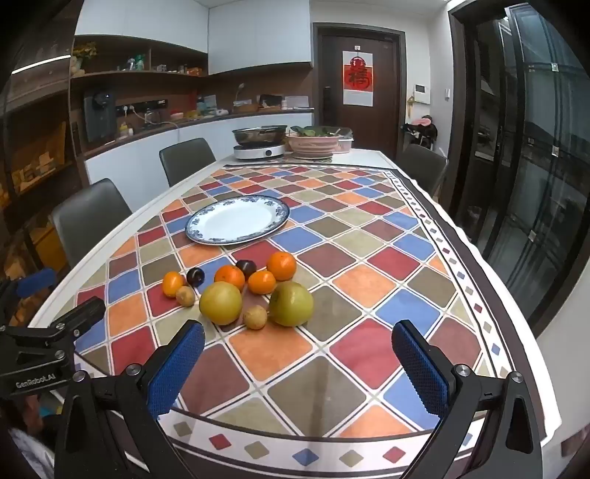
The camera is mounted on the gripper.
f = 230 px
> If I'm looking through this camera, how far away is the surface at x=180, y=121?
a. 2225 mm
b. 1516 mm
b.
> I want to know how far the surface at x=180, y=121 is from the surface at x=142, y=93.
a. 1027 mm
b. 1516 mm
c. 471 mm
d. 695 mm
c.
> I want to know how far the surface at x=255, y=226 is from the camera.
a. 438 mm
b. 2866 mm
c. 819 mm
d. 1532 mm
a.
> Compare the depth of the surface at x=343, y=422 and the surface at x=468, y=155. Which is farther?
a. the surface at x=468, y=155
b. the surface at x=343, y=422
a.
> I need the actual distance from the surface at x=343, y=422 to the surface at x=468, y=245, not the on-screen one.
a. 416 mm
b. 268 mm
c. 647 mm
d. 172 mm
a.
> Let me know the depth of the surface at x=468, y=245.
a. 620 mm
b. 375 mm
b.
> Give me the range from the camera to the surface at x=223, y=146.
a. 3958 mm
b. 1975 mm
b.
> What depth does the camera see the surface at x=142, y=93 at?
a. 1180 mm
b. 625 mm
a.
